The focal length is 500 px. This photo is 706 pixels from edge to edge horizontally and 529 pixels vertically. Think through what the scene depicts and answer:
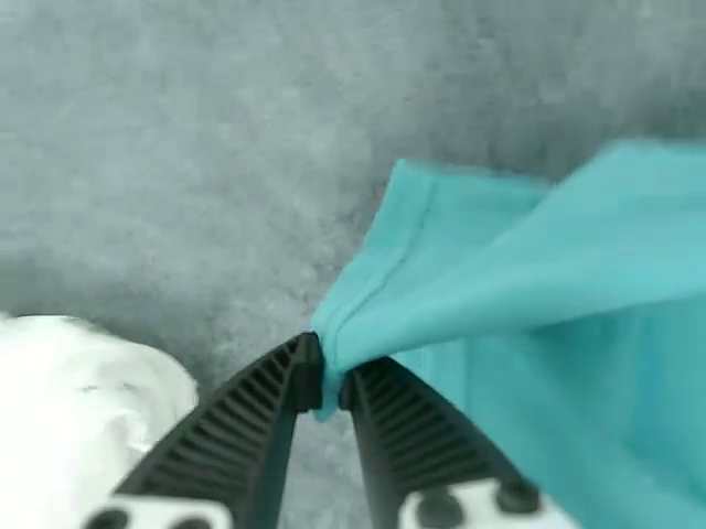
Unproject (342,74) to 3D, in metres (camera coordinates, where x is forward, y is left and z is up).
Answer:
(0.220, 0.004, 0.084)

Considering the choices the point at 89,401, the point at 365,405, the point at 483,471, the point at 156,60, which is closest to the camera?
the point at 483,471

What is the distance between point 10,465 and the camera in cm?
16.9

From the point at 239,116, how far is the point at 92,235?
8.8 centimetres

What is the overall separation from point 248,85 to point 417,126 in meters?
0.079

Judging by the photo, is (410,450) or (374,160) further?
(374,160)

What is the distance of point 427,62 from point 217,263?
0.415ft

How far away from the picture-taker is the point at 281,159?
0.725 feet

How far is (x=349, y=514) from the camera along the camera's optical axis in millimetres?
205

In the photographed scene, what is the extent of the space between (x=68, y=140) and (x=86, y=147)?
0.010m

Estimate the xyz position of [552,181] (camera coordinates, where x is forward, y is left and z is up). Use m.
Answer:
(0.203, -0.081, 0.035)

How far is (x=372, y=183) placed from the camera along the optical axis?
0.703ft

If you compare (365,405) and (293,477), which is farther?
(293,477)

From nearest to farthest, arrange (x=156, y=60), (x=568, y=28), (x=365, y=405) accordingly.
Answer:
(x=365, y=405) < (x=568, y=28) < (x=156, y=60)

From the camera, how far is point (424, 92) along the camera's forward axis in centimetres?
21.4

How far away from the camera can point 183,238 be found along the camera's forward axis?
0.738ft

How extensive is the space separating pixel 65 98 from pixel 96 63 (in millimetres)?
23

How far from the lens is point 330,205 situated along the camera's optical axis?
216 millimetres

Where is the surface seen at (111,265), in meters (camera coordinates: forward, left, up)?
(0.229, 0.110, 0.001)

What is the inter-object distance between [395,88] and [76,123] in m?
0.151

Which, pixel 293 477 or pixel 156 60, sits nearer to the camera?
pixel 293 477

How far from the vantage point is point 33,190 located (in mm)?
238

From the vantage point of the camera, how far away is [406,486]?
8.2 cm
